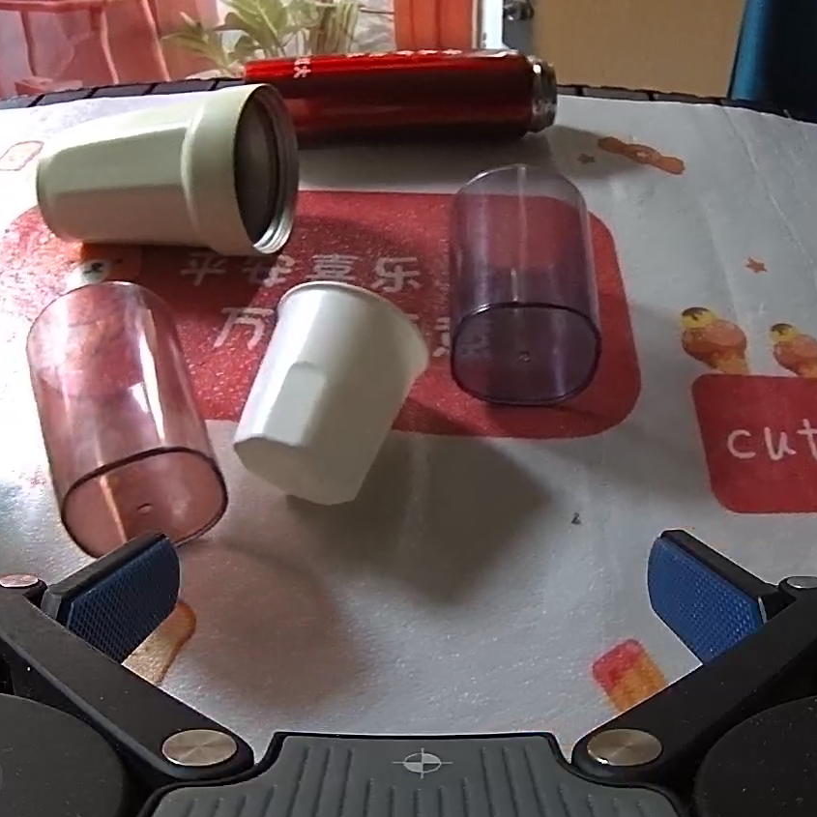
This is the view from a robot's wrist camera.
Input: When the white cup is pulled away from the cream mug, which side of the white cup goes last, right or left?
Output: Left.
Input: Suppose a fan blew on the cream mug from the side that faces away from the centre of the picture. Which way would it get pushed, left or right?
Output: Right.
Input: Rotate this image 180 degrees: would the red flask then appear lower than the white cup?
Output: Yes.
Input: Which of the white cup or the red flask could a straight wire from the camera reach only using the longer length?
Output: The red flask.
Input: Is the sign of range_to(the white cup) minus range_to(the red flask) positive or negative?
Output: Negative.
